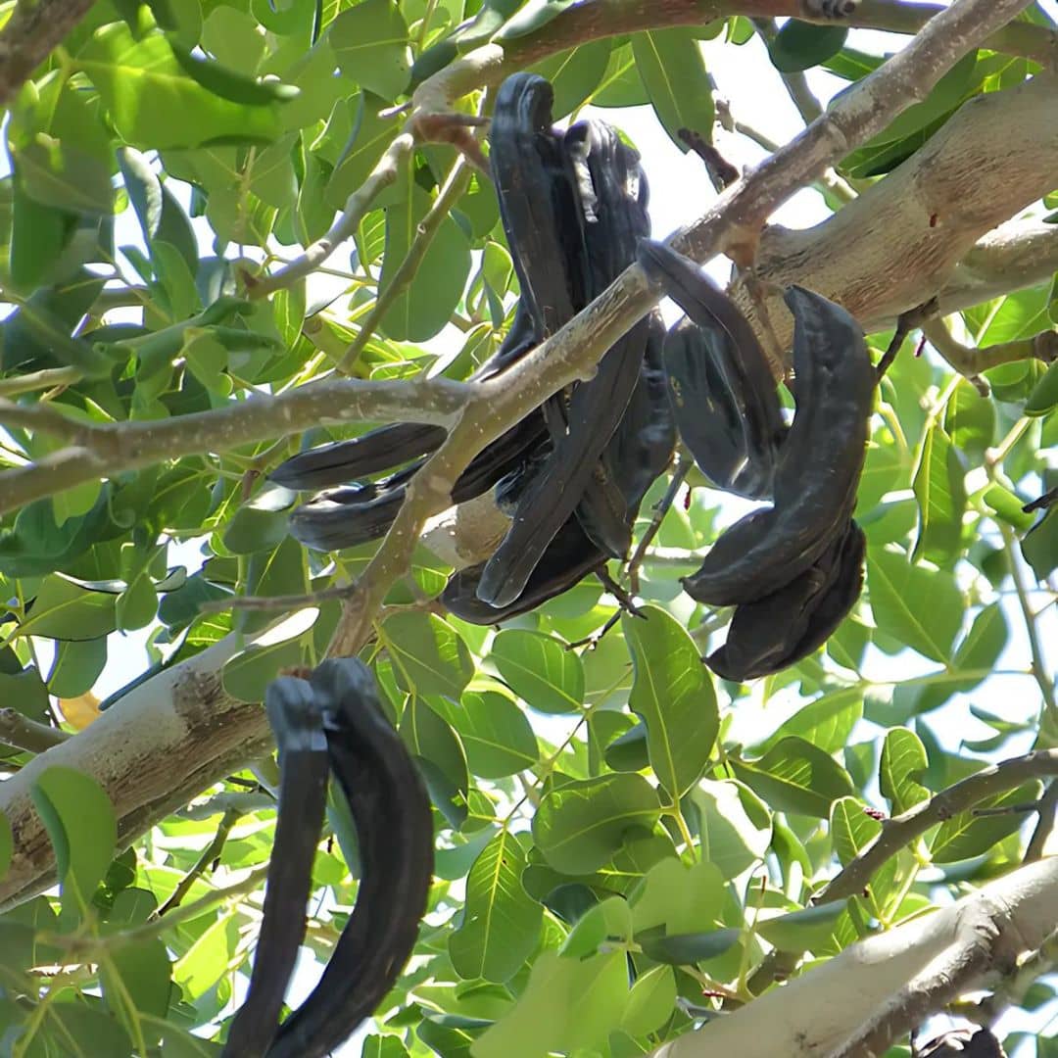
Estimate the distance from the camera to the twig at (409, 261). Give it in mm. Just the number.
788
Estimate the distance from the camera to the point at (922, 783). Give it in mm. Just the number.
925
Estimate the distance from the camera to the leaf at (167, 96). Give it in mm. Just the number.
596
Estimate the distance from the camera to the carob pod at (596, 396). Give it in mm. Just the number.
708
